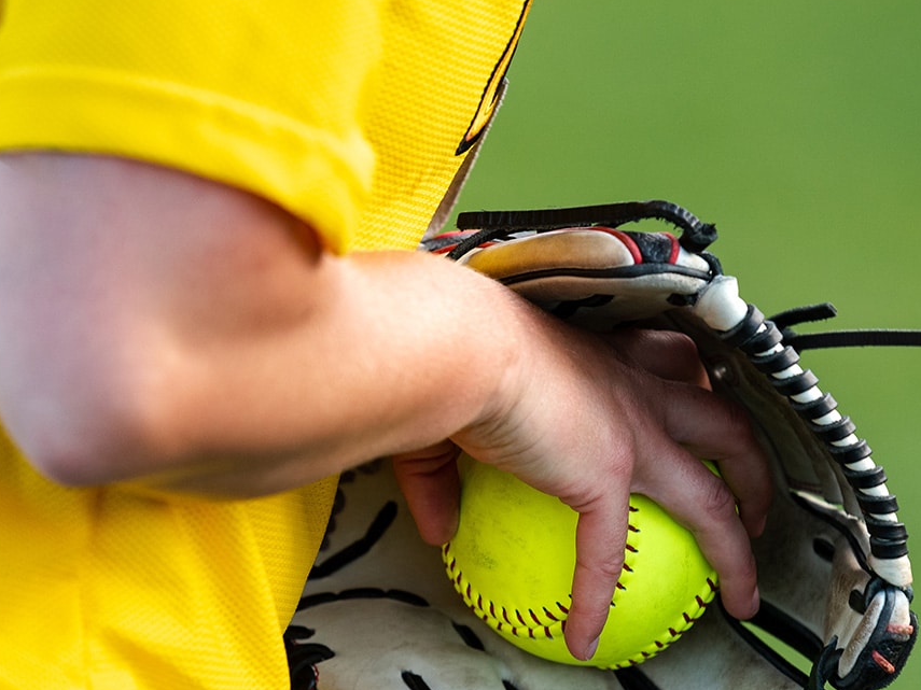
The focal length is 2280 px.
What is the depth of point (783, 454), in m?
0.835
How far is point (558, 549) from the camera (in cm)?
77.8
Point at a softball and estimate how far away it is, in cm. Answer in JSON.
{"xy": [542, 565], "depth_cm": 78.4}
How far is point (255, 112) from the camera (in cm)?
50.8
